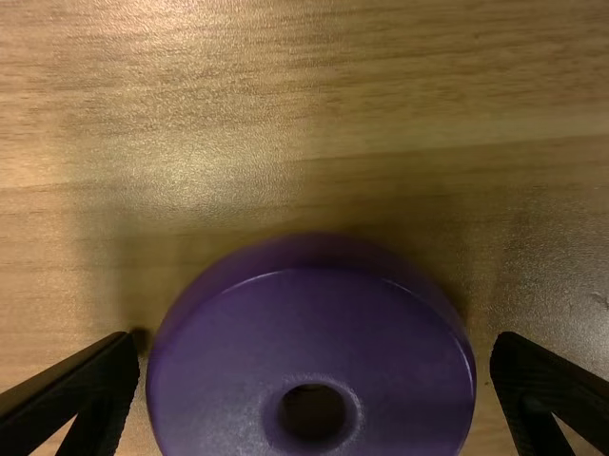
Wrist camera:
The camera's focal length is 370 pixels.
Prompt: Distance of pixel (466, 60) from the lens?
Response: The camera is 3.1in from pixel (466, 60).

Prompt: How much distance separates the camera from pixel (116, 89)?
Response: 3.1in, roughly.

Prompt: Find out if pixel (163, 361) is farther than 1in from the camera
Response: Yes

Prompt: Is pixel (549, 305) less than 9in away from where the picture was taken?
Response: Yes

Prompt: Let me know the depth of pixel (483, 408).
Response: It's 4.2in away.

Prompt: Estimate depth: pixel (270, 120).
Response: Estimated at 3.2in.

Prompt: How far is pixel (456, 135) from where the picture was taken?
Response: I'd say 3.3in.

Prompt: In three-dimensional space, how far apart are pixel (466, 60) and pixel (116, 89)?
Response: Close to 3.0in.

